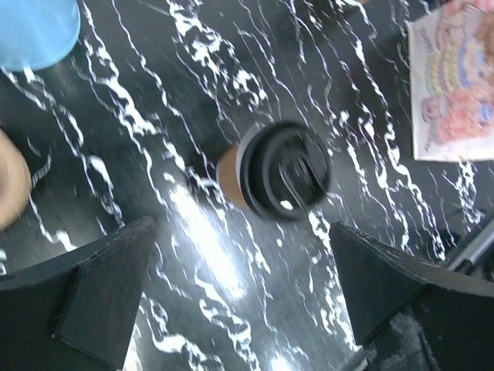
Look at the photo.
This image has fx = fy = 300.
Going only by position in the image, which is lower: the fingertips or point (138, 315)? point (138, 315)
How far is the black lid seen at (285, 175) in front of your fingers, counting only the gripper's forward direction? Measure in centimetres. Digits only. 8.1
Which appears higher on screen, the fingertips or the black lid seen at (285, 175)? the black lid seen at (285, 175)
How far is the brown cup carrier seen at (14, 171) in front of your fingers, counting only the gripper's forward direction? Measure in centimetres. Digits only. 5.4
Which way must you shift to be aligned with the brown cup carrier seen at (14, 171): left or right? left
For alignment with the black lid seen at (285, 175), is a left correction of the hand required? no
